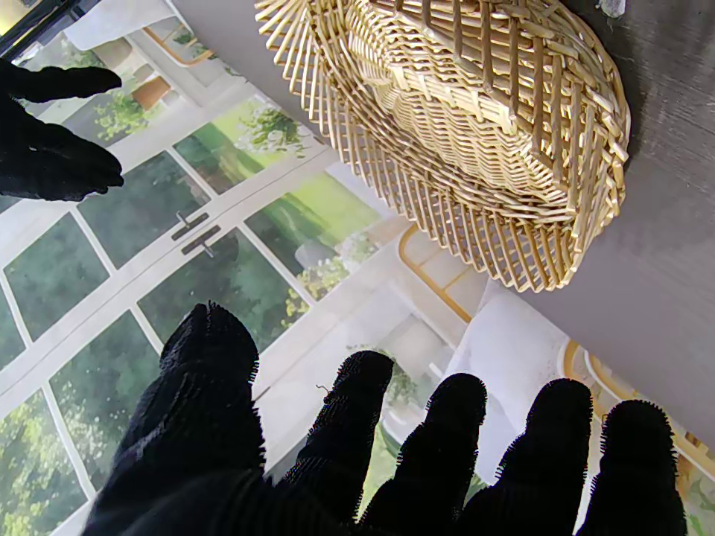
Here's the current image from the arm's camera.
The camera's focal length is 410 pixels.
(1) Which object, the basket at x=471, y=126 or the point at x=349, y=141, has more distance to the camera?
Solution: The point at x=349, y=141.
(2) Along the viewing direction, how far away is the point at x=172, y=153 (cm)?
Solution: 81.0 cm.
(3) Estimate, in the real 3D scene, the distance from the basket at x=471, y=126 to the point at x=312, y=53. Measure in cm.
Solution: 15.5 cm.
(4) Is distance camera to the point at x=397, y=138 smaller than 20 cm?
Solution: No.
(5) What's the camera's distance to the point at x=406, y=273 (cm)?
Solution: 60.0 cm.
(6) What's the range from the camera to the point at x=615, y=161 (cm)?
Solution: 19.0 cm.
